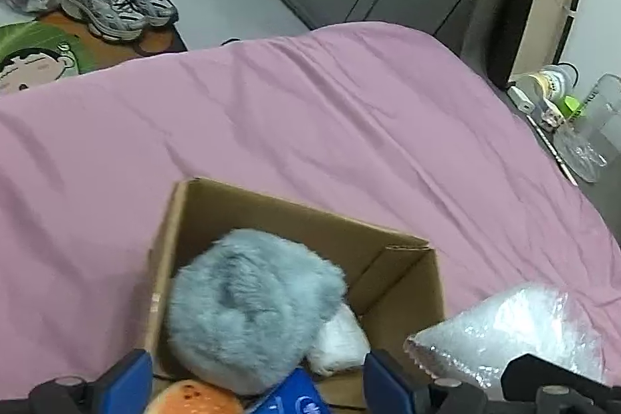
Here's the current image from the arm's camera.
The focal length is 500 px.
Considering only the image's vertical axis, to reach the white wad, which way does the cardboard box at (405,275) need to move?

down

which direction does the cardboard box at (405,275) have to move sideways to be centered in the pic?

left

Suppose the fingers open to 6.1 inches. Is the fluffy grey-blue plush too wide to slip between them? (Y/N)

N

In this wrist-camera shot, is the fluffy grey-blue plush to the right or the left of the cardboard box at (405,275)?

left

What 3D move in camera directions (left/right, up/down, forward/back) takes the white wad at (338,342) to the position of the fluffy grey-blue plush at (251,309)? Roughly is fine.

left 2 inches, up 1 inch and back 2 inches

